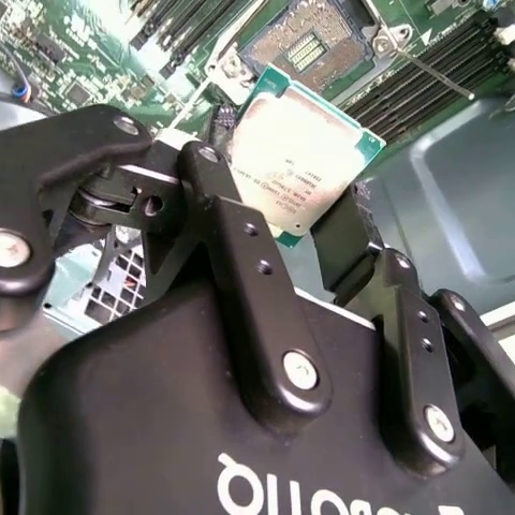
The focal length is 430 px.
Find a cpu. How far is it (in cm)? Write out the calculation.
Location: (300, 156)
Endpoints: (237, 124), (339, 195)
Apparent size = √((339 - 237)² + (195 - 124)²) = 124 px
Actual size ≈ 4.4 cm
Distance = focal length × actual size / apparent size = 430 × 4.4 / 124 = 15.3 cm
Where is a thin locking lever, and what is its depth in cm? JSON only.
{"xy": [440, 75], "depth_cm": 24.6}
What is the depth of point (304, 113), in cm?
13.6
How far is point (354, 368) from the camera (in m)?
0.086
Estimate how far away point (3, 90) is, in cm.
26.8
